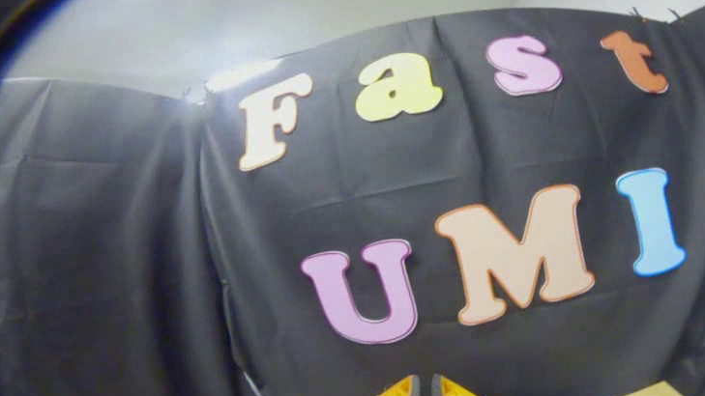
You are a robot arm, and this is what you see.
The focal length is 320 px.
Judging by eye, the point at 197,387 is 0.705 meters from the camera.
Judging by eye, the point at 648,365 is 0.426 meters from the camera.
Judging by eye, the point at 665,231 is 0.493 meters from the camera.
Judging by eye, the point at 372,368 is 0.738 meters from the camera.
Judging by eye, the point at 375,260 is 0.788 meters from the camera.
